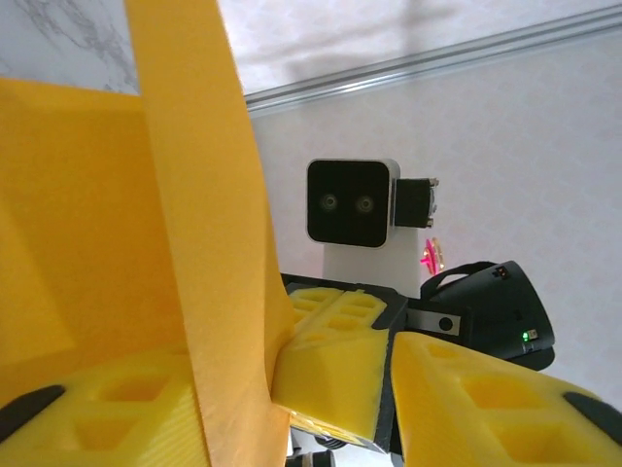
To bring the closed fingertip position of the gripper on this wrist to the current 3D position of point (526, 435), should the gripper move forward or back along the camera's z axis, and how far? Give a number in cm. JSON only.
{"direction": "back", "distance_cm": 3.7}

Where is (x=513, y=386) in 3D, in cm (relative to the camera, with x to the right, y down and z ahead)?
(3.6, 2.7, 6.6)

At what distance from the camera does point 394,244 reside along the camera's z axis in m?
0.19

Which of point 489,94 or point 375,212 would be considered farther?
point 489,94

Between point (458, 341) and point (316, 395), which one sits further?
point (458, 341)

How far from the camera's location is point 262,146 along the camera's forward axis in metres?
0.84

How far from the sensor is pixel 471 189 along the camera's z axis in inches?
28.84

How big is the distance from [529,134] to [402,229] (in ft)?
2.21

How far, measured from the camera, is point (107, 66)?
0.35 m

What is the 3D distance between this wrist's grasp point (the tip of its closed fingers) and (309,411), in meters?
0.02

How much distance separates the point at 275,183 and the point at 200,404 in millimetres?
771

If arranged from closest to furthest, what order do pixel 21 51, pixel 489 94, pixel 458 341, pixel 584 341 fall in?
pixel 458 341 < pixel 21 51 < pixel 584 341 < pixel 489 94

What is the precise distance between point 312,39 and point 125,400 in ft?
2.26

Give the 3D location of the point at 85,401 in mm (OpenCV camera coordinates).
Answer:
(-36, 27, 60)

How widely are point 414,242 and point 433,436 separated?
0.13 m

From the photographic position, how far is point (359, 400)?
0.11m

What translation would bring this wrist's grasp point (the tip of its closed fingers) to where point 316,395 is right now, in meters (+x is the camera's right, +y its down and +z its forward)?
(0.001, 0.015, 0.009)

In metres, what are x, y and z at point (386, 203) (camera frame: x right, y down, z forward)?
(0.035, -0.013, 0.176)

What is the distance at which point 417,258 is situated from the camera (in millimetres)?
191

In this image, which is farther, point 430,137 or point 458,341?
point 430,137

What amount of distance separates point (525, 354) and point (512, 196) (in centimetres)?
57.1

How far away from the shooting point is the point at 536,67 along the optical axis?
72.3 cm

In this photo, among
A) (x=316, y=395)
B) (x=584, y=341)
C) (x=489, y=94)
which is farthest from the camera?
(x=489, y=94)

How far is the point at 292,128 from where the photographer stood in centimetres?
82.6

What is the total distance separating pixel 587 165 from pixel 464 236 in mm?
251

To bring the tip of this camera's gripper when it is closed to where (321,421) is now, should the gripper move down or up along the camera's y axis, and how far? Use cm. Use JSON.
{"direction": "down", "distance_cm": 2.2}

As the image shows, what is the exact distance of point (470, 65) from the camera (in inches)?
29.36
